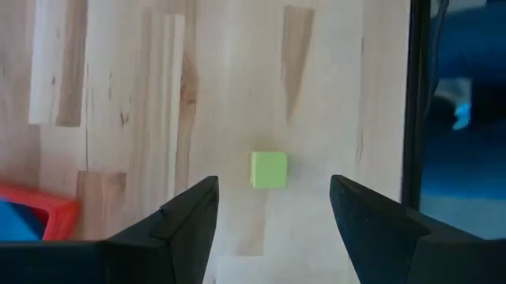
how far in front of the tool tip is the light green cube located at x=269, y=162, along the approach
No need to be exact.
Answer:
Roughly 0.13 m
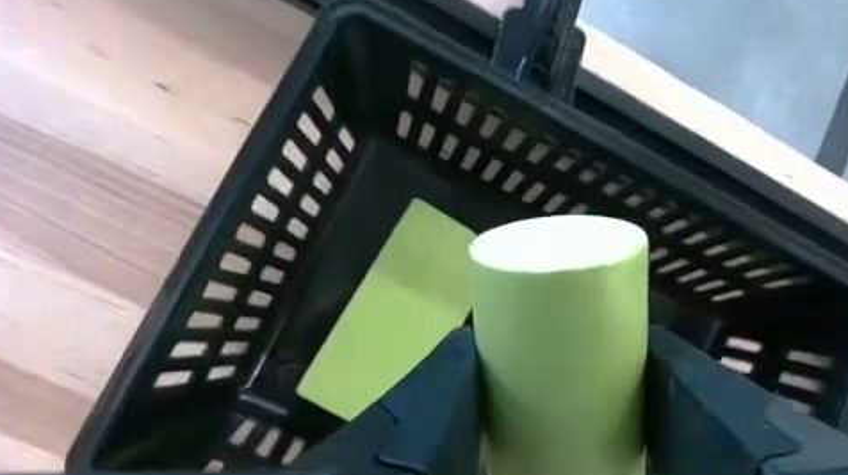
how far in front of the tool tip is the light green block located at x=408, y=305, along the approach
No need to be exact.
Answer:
Roughly 0.05 m
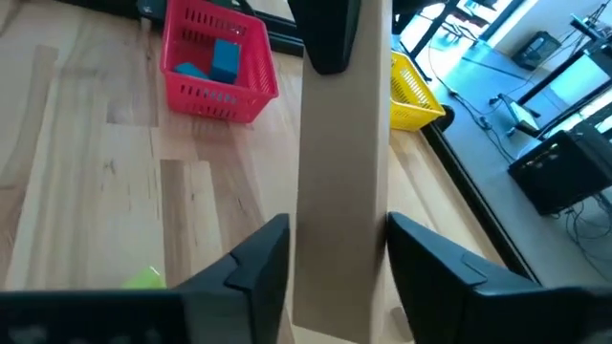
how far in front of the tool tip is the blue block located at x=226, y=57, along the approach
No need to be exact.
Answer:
Roughly 0.30 m
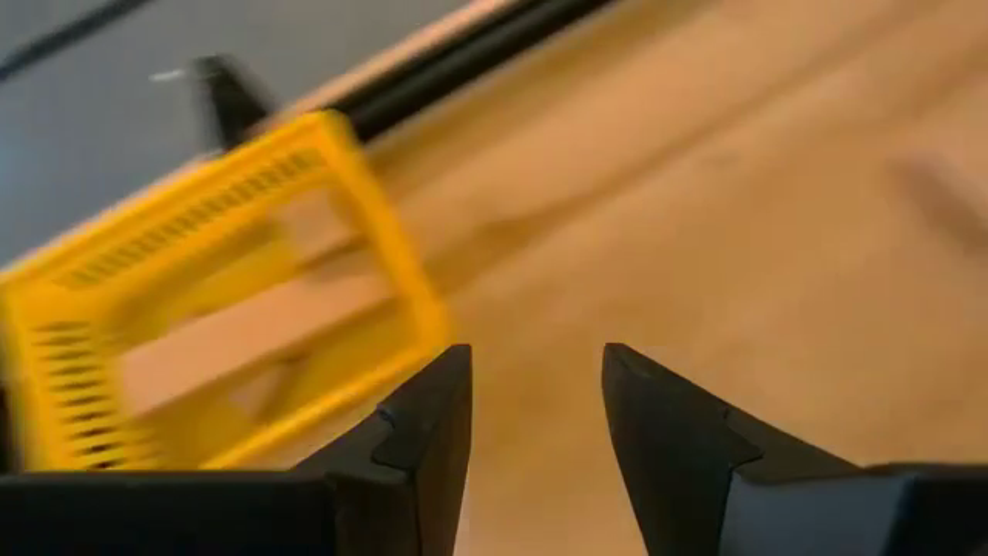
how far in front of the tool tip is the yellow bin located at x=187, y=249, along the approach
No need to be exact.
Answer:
Roughly 0.12 m
